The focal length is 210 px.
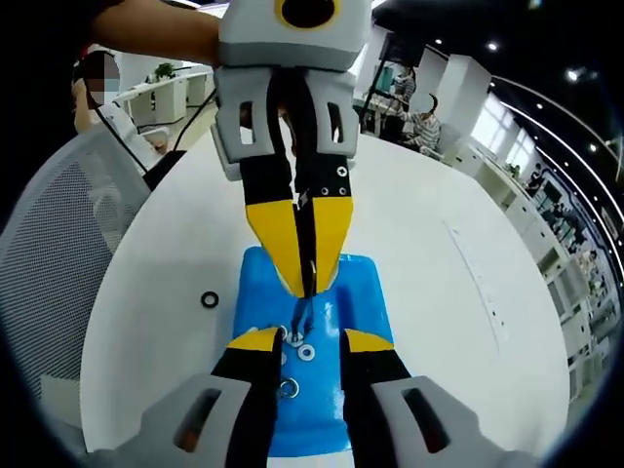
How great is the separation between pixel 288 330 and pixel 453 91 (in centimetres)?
422.2

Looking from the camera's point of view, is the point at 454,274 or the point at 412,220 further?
the point at 412,220

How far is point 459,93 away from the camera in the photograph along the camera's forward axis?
7.788 ft

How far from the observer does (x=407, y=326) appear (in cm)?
21.1

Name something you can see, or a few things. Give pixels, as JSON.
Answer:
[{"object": "tweezers", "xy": [299, 314]}]

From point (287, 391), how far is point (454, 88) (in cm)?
428.2

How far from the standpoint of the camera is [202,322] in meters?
0.166

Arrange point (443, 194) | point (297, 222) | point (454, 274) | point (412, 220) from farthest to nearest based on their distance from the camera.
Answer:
point (443, 194) > point (412, 220) > point (454, 274) > point (297, 222)

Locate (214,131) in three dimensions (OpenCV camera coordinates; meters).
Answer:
(-0.049, -0.053, 0.083)

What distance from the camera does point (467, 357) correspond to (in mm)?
187

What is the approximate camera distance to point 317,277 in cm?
9.8

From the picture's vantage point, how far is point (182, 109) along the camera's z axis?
232.1cm

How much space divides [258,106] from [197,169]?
0.312 metres

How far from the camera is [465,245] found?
0.358 metres

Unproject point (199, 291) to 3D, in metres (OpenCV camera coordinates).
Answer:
(-0.119, 0.055, 0.186)

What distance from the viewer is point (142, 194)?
0.247 meters

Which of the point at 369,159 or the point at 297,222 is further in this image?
the point at 369,159

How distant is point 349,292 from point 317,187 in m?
0.150
